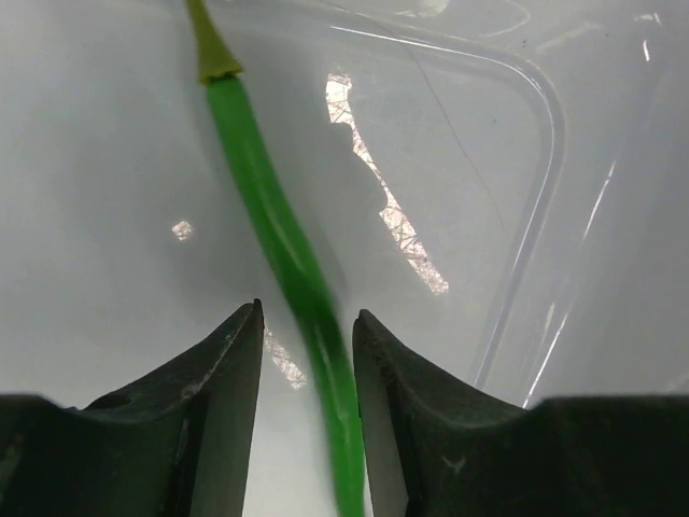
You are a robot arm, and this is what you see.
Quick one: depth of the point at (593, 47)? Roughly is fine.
Somewhere near 6 in.
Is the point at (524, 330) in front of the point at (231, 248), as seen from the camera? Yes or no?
no
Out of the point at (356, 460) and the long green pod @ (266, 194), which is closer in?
The long green pod @ (266, 194) is closest.
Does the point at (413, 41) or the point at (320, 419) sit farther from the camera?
It's the point at (320, 419).
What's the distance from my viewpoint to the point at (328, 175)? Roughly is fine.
Maybe 6 in.
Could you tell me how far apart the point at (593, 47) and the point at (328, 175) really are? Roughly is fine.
approx 4 in
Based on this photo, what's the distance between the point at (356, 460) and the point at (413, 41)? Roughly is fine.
Straight line: 6 in.
